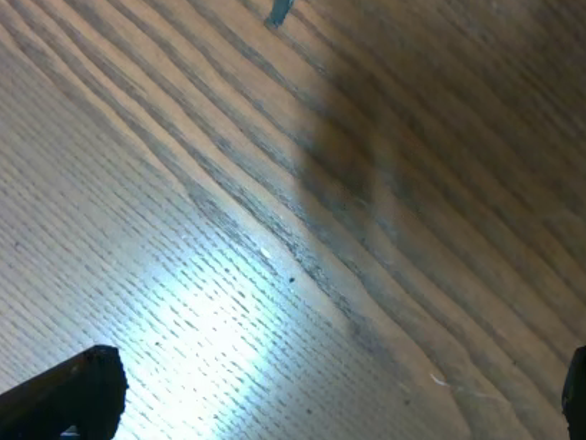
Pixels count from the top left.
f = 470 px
[INFO] the small dark fleck located at <280, 6> range from camera: 163 millimeters
[INFO] distance camera to pixel <525, 359>: 171 millimeters
[INFO] range to pixel <3, 189>: 189 millimeters
[INFO] camera range to pixel <32, 179>: 186 millimeters
